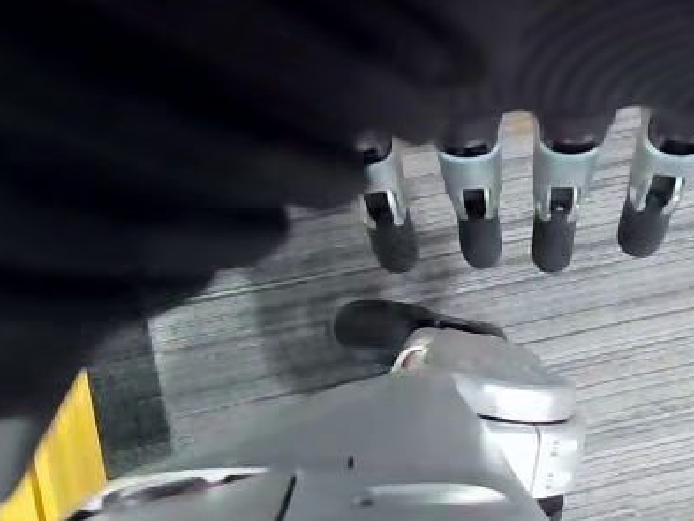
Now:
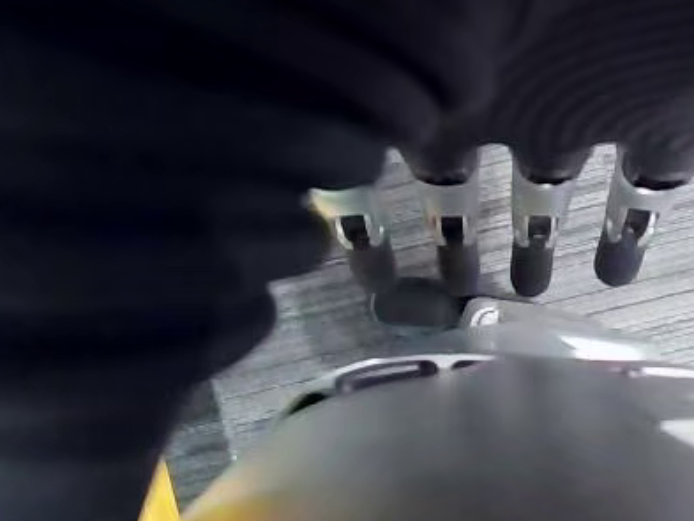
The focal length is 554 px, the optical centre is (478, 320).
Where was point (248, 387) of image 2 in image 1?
[199, 405]
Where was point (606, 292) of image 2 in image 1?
[566, 316]
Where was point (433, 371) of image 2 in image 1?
moved
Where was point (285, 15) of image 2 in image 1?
on the gripper
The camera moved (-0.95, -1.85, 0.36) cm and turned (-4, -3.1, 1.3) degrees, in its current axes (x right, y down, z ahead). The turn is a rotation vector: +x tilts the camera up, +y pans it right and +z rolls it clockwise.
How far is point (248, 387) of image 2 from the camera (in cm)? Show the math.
In image 1: (199, 405)
Lens distortion: small
Without the rotation = (199, 405) rotated by (4, 3.1, -1.3) degrees = (239, 370)
Disparity in y = 370 - 387 = -17 px
Pixels from centre = 370 - 320 = 50 px
Depth = (focal length * move down - pixels from centre * move ahead) / disparity = (554 * (-1.85) - 50 * 0.36) / (-17) = (-1024.9 - 18) / (-17) = -1042.9 / (-17) = 61.3 cm
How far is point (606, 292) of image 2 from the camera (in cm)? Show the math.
In image 1: (566, 316)
Lens distortion: small
Without the rotation = (566, 316) rotated by (4, 3.1, -1.3) degrees = (597, 275)
Disparity in y = 275 - 292 = -17 px
Pixels from centre = 275 - 320 = -45 px
Depth = (focal length * move down - pixels from centre * move ahead) / disparity = (554 * (-1.85) - (-45) * 0.36) / (-17) = (-1024.9 - (-16.2)) / (-17) = -1008.7 / (-17) = 59.3 cm
